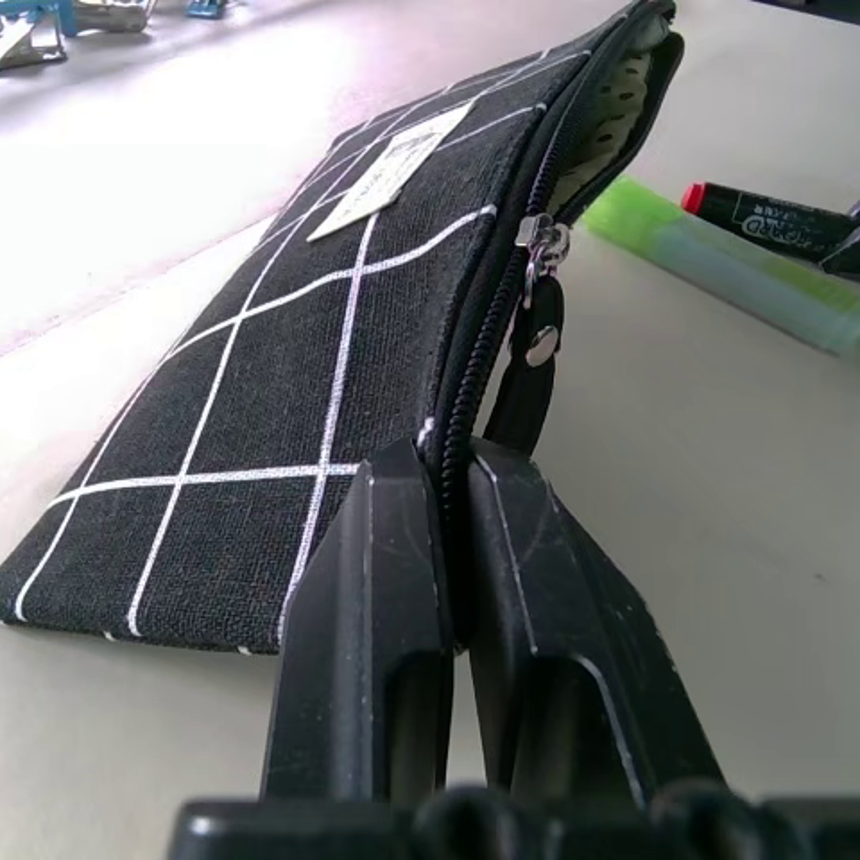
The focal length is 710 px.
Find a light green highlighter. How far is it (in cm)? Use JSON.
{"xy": [794, 296], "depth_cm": 25.2}
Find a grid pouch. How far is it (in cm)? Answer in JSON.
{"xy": [352, 339], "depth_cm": 13.9}
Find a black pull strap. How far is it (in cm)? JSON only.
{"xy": [515, 425], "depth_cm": 12.3}
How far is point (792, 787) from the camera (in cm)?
14.5
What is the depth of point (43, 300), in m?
0.243
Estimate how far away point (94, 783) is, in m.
0.137
